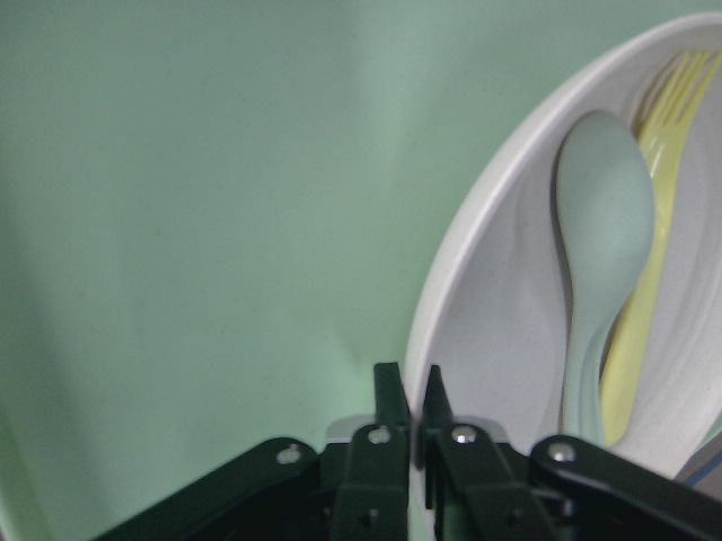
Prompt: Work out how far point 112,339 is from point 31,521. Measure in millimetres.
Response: 53 mm

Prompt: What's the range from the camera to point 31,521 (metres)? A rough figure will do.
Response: 0.14 m

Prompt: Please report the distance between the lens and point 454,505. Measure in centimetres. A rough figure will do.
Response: 10 cm

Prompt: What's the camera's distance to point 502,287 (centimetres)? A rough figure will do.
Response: 19 cm

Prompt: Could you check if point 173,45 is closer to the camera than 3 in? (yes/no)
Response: no

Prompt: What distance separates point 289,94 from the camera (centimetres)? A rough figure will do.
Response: 16 cm

